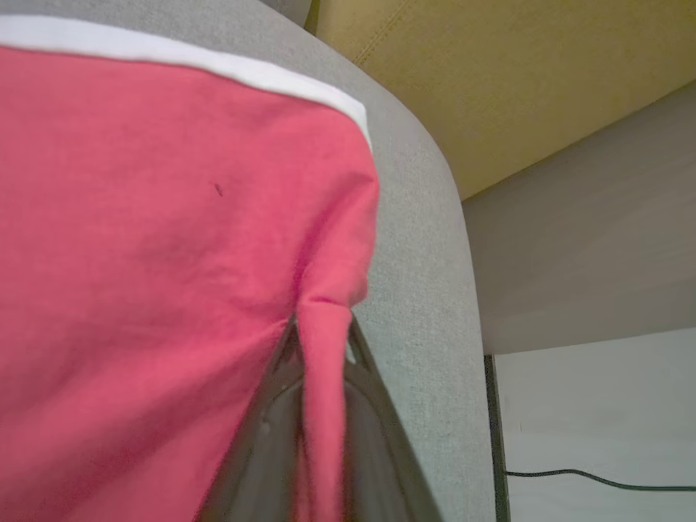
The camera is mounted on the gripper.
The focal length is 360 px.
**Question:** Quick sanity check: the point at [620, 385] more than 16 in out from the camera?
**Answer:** Yep.

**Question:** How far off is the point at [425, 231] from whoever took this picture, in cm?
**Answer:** 25.4 cm.

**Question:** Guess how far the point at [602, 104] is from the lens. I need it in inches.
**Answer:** 15.6 in.

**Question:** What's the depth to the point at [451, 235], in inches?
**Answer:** 11.2 in.

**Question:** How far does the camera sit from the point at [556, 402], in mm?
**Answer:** 633 mm.

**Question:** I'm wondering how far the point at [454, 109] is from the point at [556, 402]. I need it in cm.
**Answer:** 53.5 cm.

